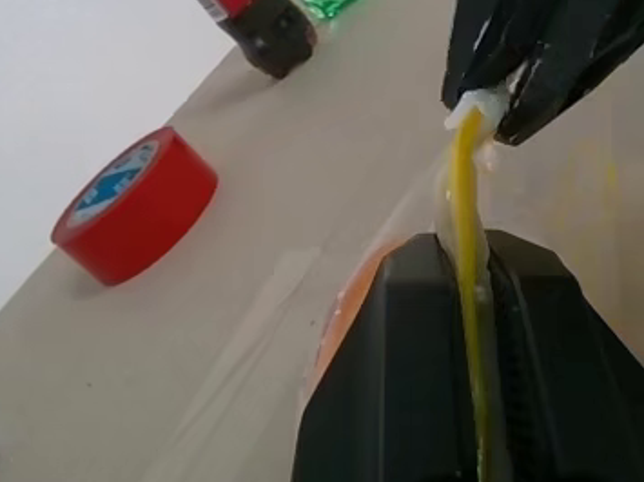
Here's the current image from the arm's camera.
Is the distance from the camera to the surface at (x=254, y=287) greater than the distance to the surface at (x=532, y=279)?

Yes

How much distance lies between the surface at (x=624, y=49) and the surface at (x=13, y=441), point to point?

38.7 cm

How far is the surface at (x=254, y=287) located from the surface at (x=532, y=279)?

27.1 cm

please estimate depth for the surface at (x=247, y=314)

32.7 cm

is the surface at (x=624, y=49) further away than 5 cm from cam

Yes

